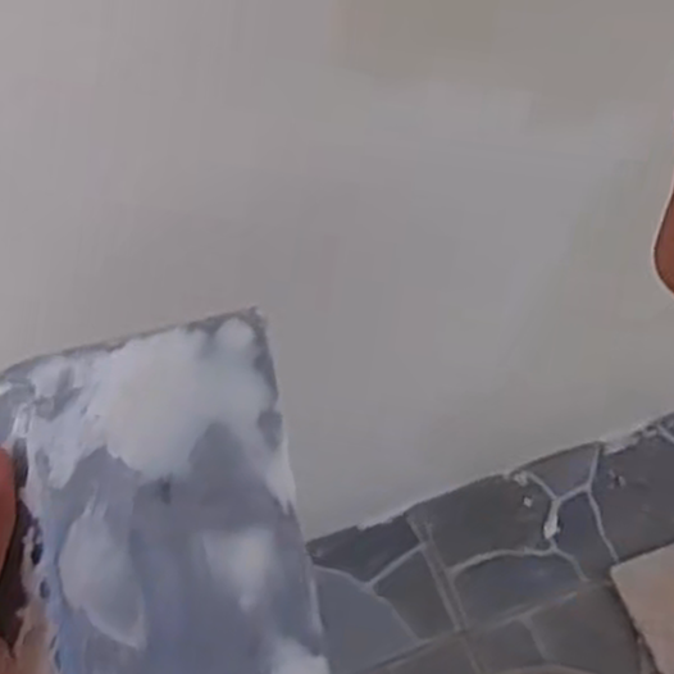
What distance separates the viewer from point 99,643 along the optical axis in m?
0.275

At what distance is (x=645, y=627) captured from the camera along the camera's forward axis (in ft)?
2.675

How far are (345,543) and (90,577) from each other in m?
0.554

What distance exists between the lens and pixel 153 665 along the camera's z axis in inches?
10.68

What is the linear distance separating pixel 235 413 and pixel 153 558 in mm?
47

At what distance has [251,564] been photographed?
27.9 centimetres

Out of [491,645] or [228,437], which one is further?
[491,645]

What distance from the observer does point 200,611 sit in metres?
0.276

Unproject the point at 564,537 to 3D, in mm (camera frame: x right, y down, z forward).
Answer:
(185, 165, 849)

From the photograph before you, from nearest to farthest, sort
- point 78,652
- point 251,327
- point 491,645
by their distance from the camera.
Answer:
point 78,652
point 251,327
point 491,645

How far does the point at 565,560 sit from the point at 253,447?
0.603m

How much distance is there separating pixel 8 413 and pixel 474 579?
589mm

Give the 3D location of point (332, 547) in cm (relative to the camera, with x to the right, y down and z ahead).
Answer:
(-0.4, 16.9, 81.9)

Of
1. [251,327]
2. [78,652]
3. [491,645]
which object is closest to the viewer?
[78,652]

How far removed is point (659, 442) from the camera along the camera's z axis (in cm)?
89.3

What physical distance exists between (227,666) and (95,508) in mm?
59

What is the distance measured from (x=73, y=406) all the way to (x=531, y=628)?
0.597m

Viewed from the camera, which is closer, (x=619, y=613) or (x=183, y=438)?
(x=183, y=438)

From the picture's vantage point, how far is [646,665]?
0.802m

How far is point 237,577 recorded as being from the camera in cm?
27.8

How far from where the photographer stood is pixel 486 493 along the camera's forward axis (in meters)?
0.859

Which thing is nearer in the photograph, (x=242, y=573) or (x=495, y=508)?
(x=242, y=573)

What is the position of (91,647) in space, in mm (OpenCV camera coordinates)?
(-67, 85, 275)
